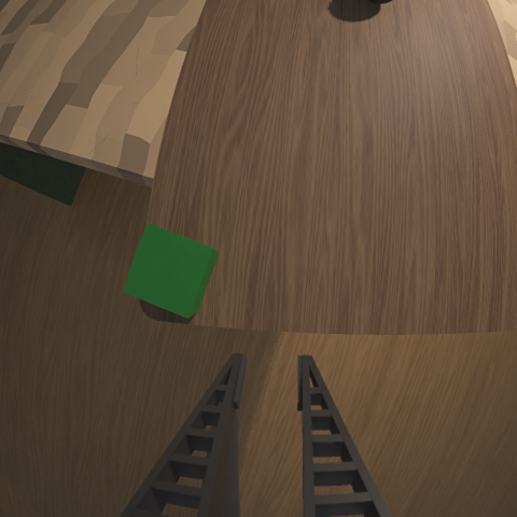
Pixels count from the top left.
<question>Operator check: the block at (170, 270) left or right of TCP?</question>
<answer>Left.</answer>
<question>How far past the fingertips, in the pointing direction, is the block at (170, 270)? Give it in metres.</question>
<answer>~0.057 m.</answer>
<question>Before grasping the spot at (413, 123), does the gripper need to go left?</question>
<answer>No.</answer>
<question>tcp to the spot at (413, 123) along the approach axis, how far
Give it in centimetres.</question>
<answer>~18.9 cm.</answer>
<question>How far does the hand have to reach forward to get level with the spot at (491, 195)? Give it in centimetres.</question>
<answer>~17.3 cm.</answer>
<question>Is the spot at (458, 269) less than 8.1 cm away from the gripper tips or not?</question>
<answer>No.</answer>
